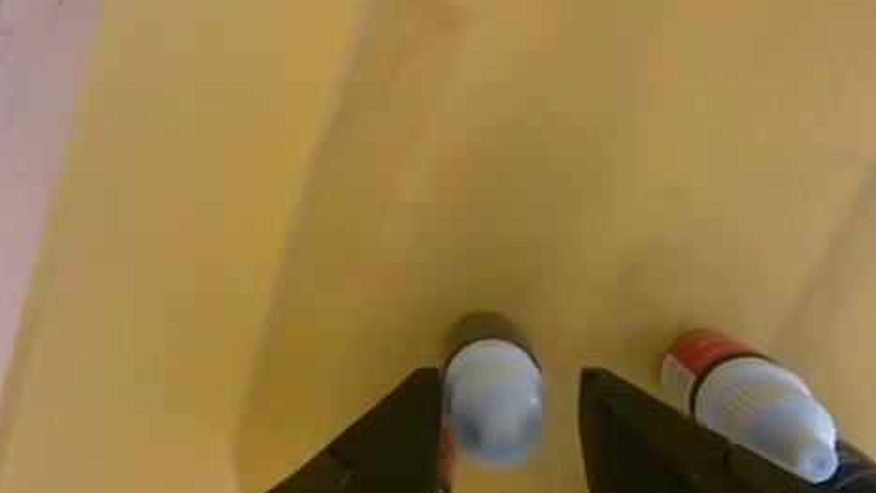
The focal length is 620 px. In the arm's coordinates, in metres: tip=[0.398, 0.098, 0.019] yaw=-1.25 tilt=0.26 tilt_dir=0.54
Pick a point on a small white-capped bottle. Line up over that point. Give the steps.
Small white-capped bottle: at (489, 395)
Where the gripper would land: (524, 404)
Gap right in the image ≈ -0.006 m
Gap up in the image ≈ 0.004 m
Image right, in the arm's axes = (cos(yaw), sin(yaw)) = (cos(-1.25), sin(-1.25)) = (0.315, -0.949)
Image up, in the arm's axes = (-sin(yaw), cos(yaw)) = (0.949, 0.315)
Move = gap right * image right + gap up * image up = -0.006 * (0.315, -0.949) + 0.004 * (0.949, 0.315) = (0.002, 0.007) m
Target = tip + move = (0.398, 0.098) + (0.002, 0.007) = (0.400, 0.105) m
Length of the move = sqrt(0.002^2 + 0.007^2) = 0.007 m
Lined up already (within 0.02 m)? 0.007 < 0.02, so yes
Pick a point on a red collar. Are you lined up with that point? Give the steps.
Red collar: at (750, 405)
Where the gripper would land: (524, 404)
Gap right in the image ≈ 0.034 m
Gap up in the image ≈ 0.004 m
Image right, in the arm's axes = (cos(yaw), sin(yaw)) = (cos(-1.25), sin(-1.25)) = (0.315, -0.949)
Image up, in the arm's axes = (-sin(yaw), cos(yaw)) = (0.949, 0.315)
Move = gap right * image right + gap up * image up = 0.034 * (0.315, -0.949) + 0.004 * (0.949, 0.315) = (0.015, -0.031) m
Target = tip + move = (0.398, 0.098) + (0.015, -0.031) = (0.413, 0.067) m
Length of the move = sqrt(0.015^2 + (-0.031)^2) = 0.034 m
Lined up (within 0.02 m)? 0.034 >= 0.02, so no
